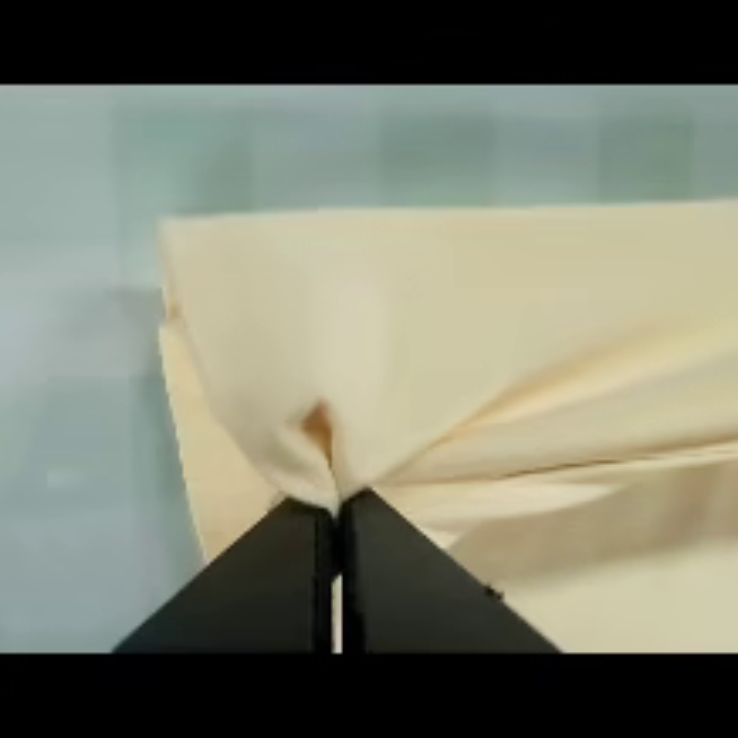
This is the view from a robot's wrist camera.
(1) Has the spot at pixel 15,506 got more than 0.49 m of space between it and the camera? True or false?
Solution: false
